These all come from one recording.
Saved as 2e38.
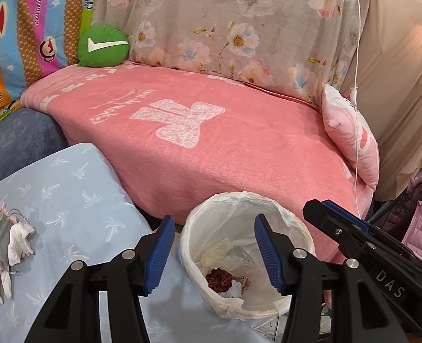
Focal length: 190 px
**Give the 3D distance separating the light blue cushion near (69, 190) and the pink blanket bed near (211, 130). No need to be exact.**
0.38 m

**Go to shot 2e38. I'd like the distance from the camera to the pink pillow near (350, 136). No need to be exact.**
0.49 m

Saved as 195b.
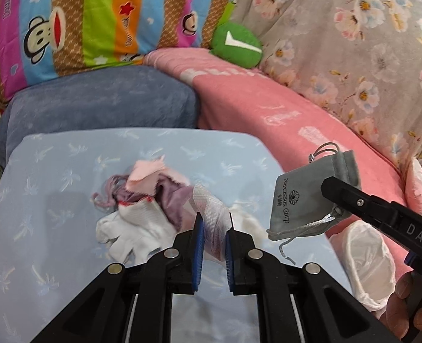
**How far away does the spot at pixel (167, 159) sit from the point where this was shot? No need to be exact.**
0.36 m

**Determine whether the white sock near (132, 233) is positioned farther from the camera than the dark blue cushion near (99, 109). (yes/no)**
No

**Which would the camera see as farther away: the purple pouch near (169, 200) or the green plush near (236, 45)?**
The green plush

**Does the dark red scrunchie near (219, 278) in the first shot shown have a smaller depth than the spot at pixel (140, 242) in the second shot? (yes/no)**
No

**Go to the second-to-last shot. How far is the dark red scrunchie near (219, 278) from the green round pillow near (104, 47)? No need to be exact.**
1.26 m

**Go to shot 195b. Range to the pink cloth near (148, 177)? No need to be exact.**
0.24 m

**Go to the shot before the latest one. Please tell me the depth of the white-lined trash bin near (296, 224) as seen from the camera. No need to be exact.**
0.34 m

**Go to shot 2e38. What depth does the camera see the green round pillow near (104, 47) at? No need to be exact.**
0.79 m

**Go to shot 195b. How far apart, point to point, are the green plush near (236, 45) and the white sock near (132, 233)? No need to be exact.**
1.16 m

